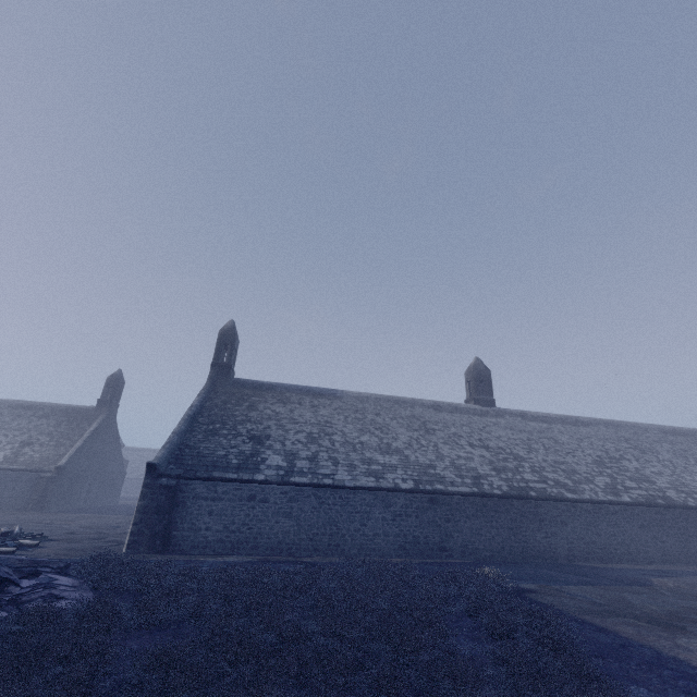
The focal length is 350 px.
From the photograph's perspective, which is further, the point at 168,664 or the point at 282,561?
the point at 282,561

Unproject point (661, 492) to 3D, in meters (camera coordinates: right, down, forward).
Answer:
(17.86, 8.23, 19.88)

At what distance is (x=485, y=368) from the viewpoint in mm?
27594

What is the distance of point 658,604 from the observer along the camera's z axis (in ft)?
33.7

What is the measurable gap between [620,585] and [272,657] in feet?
45.5

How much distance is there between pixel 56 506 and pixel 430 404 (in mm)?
29928

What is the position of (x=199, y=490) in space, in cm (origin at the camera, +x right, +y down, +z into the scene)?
(-625, 598, 1466)

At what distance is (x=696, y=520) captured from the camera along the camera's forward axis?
62.9ft

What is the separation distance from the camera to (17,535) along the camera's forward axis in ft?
47.3

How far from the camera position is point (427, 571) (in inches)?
516

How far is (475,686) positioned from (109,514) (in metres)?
31.1

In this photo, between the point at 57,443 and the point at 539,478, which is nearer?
the point at 539,478

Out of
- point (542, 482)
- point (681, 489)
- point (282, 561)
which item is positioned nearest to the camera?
point (282, 561)

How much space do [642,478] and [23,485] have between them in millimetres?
42600

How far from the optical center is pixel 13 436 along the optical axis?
29453 millimetres

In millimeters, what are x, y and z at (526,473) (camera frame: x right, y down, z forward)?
(9820, 6877, 19219)

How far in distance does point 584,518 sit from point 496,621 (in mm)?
14189

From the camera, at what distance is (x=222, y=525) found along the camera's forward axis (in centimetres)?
1438

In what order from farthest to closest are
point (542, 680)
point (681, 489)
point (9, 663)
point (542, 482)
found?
point (681, 489)
point (542, 482)
point (542, 680)
point (9, 663)

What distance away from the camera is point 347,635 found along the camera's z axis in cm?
573

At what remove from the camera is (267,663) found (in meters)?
4.76

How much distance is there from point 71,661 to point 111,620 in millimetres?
1369

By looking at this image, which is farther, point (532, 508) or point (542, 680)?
point (532, 508)
